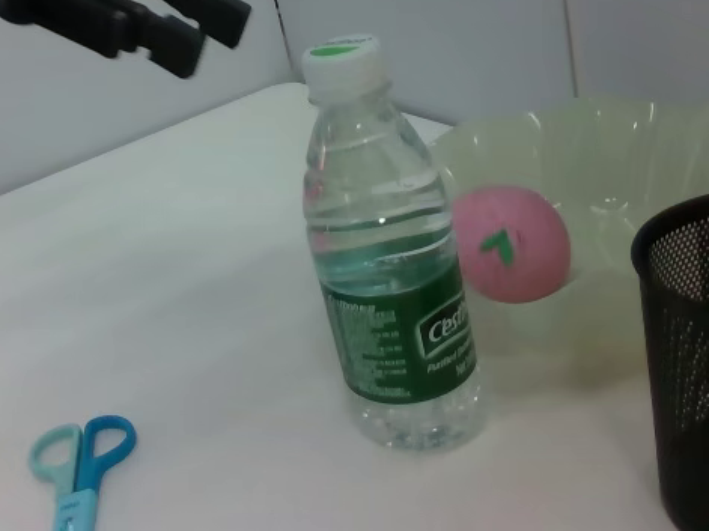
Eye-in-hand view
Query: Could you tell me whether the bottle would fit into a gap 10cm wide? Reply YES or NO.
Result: YES.
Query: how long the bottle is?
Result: Maybe 18.0cm.
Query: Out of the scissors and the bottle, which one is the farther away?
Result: I'd go with the scissors.
